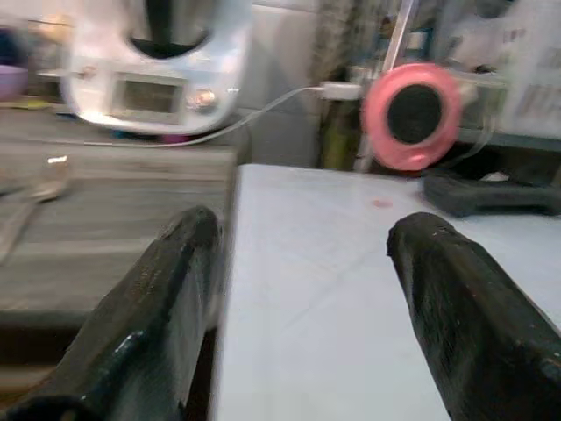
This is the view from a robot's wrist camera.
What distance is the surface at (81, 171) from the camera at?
43.3 cm

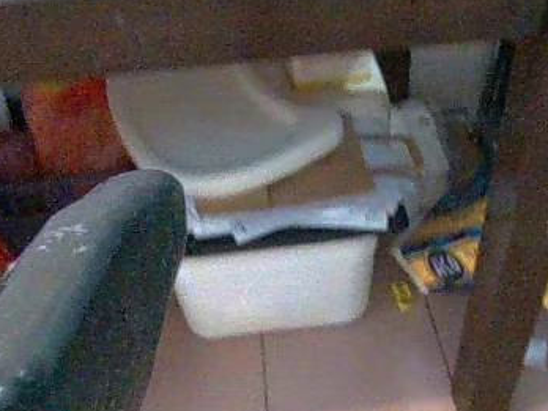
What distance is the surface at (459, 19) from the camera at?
46.8 cm

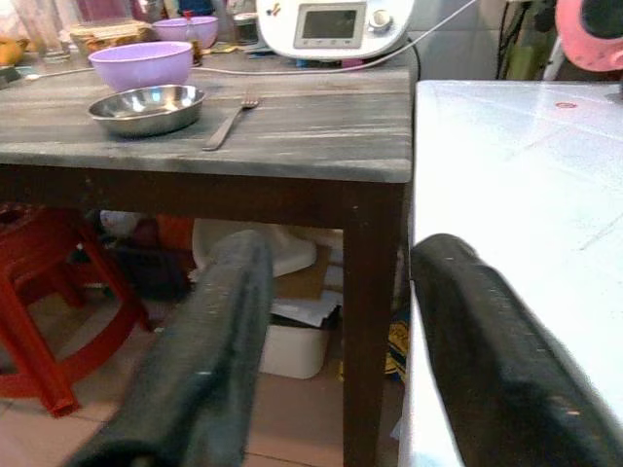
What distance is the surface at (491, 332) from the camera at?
6.3 cm

